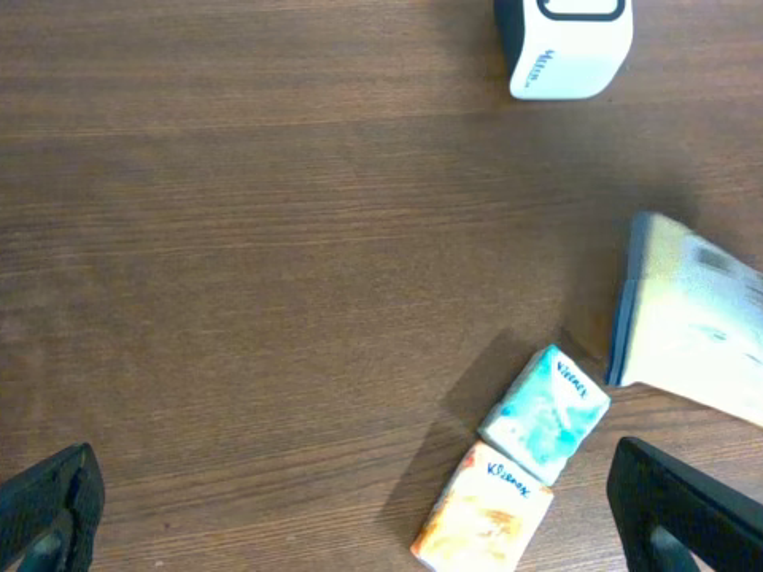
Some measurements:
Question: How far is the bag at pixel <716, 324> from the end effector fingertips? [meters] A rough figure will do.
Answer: 0.35 meters

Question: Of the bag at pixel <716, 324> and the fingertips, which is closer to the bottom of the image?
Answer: the fingertips

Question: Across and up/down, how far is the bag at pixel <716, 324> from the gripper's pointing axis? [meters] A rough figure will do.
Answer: right by 0.24 meters, then down by 0.10 meters

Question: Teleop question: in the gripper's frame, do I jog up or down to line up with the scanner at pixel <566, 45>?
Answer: up

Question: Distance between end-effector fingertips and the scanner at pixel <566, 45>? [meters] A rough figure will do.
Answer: 0.41 meters

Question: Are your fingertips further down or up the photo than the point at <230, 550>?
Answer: up

